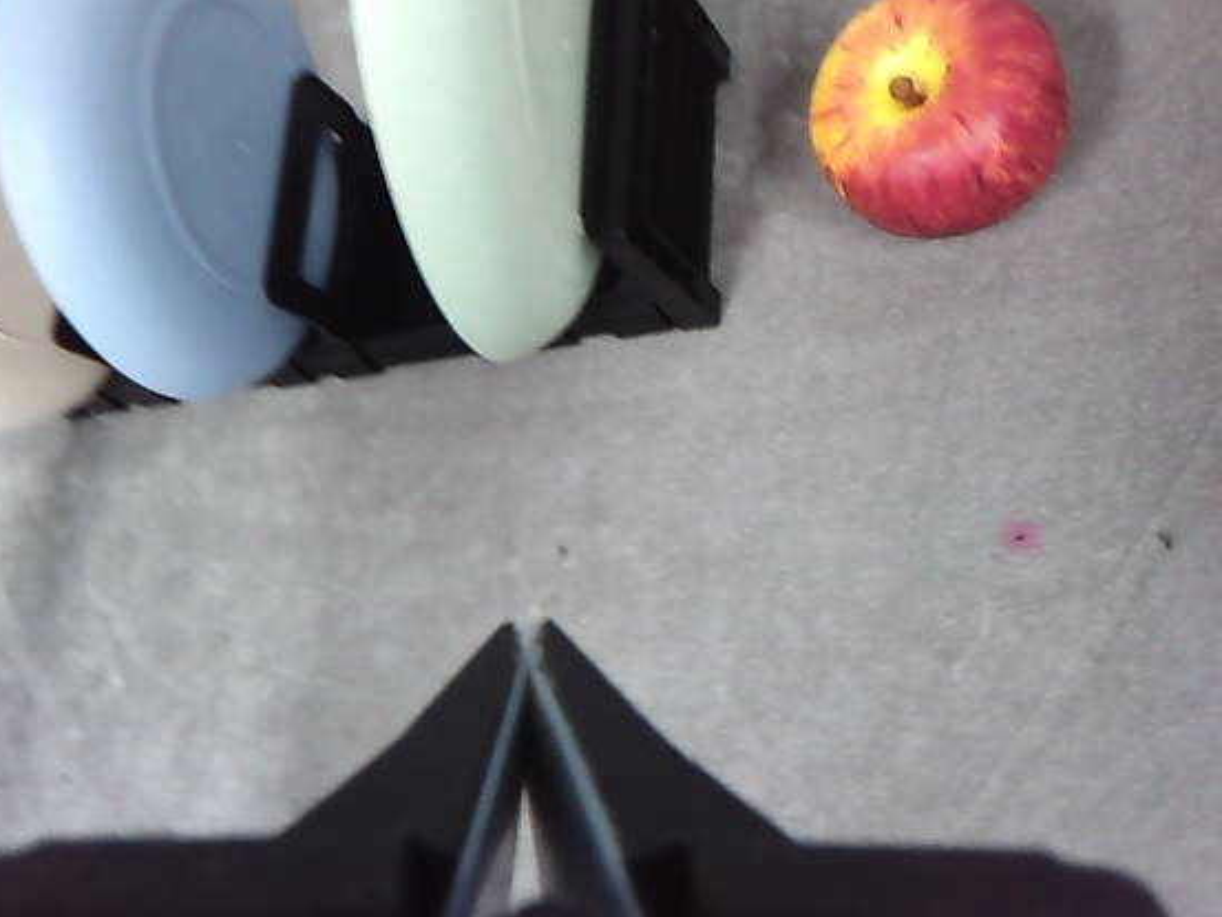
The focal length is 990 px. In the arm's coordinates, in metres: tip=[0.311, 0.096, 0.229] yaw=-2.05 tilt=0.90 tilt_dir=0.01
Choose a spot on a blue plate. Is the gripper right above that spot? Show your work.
Blue plate: pixel (149, 54)
Going straight down, the gripper lands at: (889, 773)
Offset right in the image ≈ -0.180 m
Offset up in the image ≈ 0.229 m
Image right, in the arm's axes = (cos(yaw), sin(yaw)) = (cos(-2.05), sin(-2.05)) = (-0.461, -0.887)
Image up, in the arm's axes = (-sin(yaw), cos(yaw)) = (0.887, -0.461)
Move = offset right × image right + offset up × image up = -0.180 × (-0.461, -0.887) + 0.229 × (0.887, -0.461) = (0.286, 0.054) m
Goal = tip + move = (0.311, 0.096) + (0.286, 0.054) = (0.597, 0.150) m
Length of the move = √(0.286² + 0.054²) = 0.291 m
Lined up (within 0.02 m)? 0.291 ≥ 0.02, so no
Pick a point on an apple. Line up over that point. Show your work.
Apple: pixel (940, 104)
Going straight down, the gripper lands at: (889, 773)
Offset right in the image ≈ 0.053 m
Offset up in the image ≈ 0.174 m
Image right, in the arm's axes = (cos(yaw), sin(yaw)) = (cos(-2.05), sin(-2.05)) = (-0.461, -0.887)
Image up, in the arm's axes = (-sin(yaw), cos(yaw)) = (0.887, -0.461)
Move = offset right × image right + offset up × image up = 0.053 × (-0.461, -0.887) + 0.174 × (0.887, -0.461) = (0.130, -0.127) m
Goal = tip + move = (0.311, 0.096) + (0.130, -0.127) = (0.441, -0.031) m
Length of the move = √(0.130² + (-0.127)²) = 0.182 m
Lined up before moving (within 0.02 m)? 0.182 ≥ 0.02, so no
